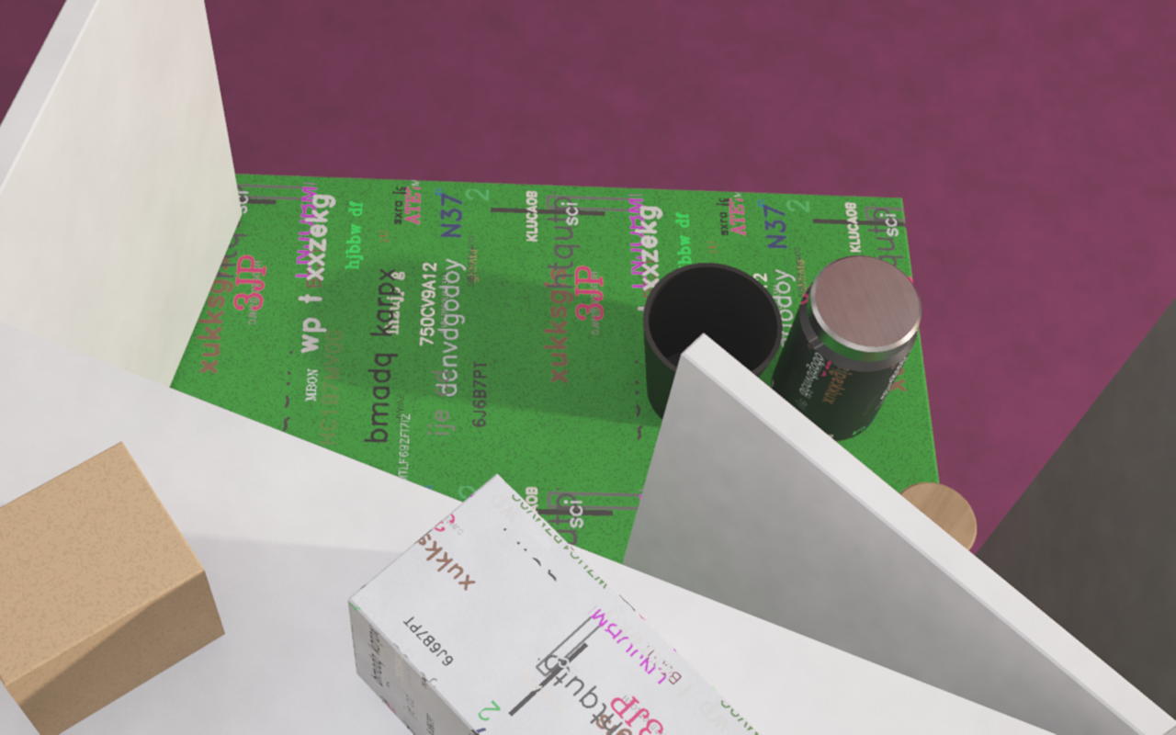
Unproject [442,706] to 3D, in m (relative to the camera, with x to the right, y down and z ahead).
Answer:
(-0.046, 0.107, 0.515)

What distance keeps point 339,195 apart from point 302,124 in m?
0.99

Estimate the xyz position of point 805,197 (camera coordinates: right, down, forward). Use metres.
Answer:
(0.146, -0.114, 1.093)

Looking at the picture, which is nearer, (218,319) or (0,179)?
(0,179)

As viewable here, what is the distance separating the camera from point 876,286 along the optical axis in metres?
0.92

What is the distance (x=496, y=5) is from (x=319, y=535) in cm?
161.2

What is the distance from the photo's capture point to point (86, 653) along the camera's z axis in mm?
531

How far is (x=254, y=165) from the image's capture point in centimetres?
198.1

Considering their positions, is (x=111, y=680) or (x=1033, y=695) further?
(x=1033, y=695)

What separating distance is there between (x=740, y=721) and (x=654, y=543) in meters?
0.31

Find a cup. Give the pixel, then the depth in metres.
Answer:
[711,312], 0.991 metres

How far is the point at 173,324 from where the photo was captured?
0.96m

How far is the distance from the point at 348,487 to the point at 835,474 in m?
0.19

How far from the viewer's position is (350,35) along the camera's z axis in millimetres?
2090

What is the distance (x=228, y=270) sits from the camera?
3.369 ft

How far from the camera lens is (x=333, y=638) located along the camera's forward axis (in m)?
0.59

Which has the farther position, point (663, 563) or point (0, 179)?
point (663, 563)

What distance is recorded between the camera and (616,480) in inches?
38.59
